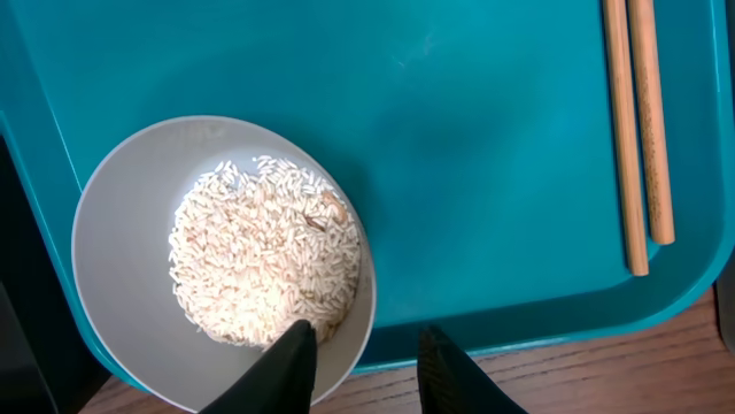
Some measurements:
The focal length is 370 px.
Which horizontal direction does the bowl @ (187, 367) take toward the teal tray @ (440, 97) in this image, right or left?
A: left
B: right
B: right
Does the gripper overshoot the bowl @ (187, 367) with its fingertips when it advances 0.06 meters in its pointing direction?
A: No
B: Yes
B: Yes
Which vertical direction in the frame moves the gripper away from the bowl @ (187, 367)?
A: down
B: up
B: up
Down or up: in the picture, where is the teal tray @ (440, 97) compared with the bowl @ (187, 367)?
A: up
B: down
A: up
